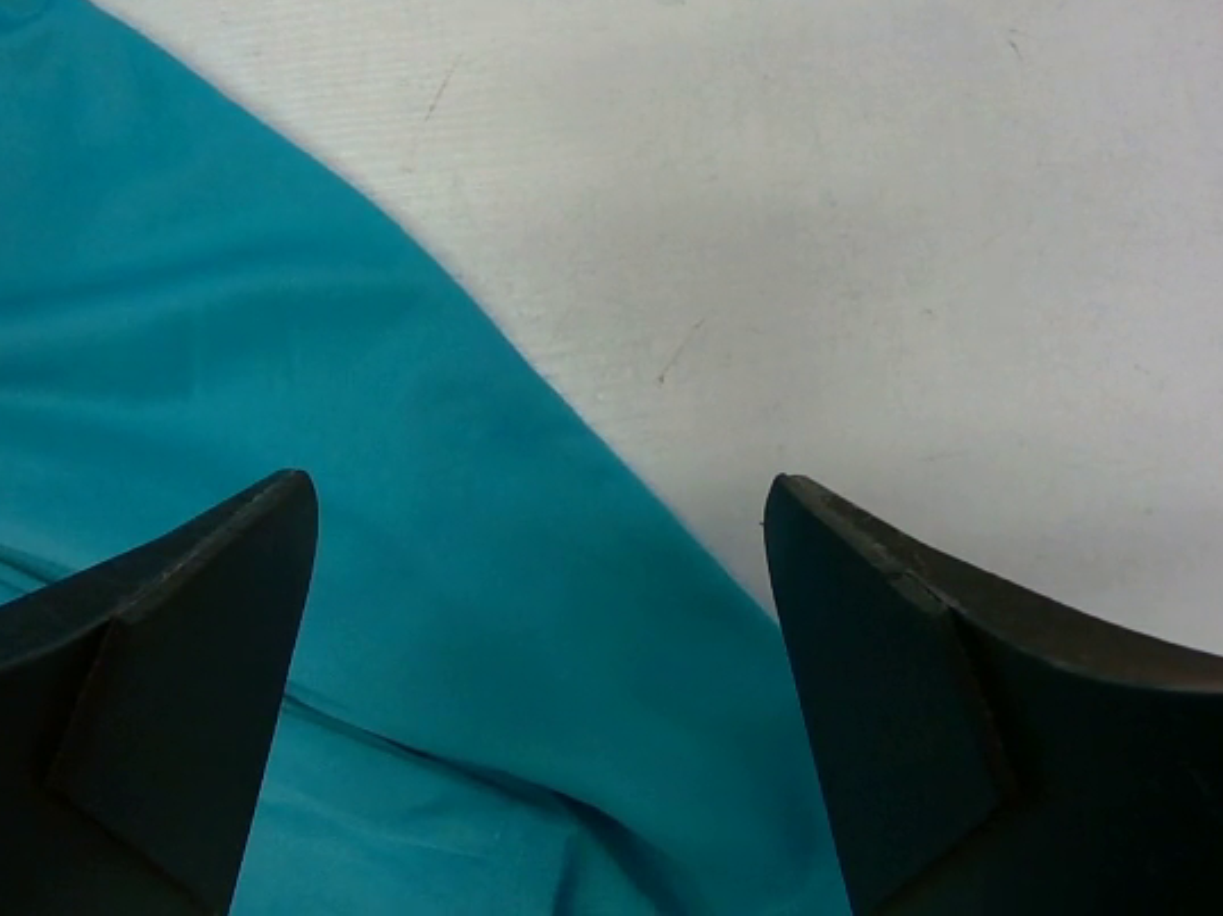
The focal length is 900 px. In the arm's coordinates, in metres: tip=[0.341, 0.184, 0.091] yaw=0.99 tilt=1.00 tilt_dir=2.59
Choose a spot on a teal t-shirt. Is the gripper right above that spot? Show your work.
Teal t-shirt: pixel (107, 307)
Where the gripper would land: (542, 481)
Error right in the image ≈ -0.118 m
Error up in the image ≈ 0.046 m
Image right, in the arm's axes = (cos(yaw), sin(yaw)) = (cos(0.99), sin(0.99)) = (0.549, 0.836)
Image up, in the arm's axes = (-sin(yaw), cos(yaw)) = (-0.836, 0.549)
Move = error right * image right + error up * image up = -0.118 * (0.549, 0.836) + 0.046 * (-0.836, 0.549) = (-0.103, -0.073) m
Target = tip + move = (0.341, 0.184) + (-0.103, -0.073) = (0.238, 0.111) m
Length of the move = sqrt((-0.103)^2 + (-0.073)^2) = 0.126 m
Lined up (within 0.02 m)? 0.126 >= 0.02, so no
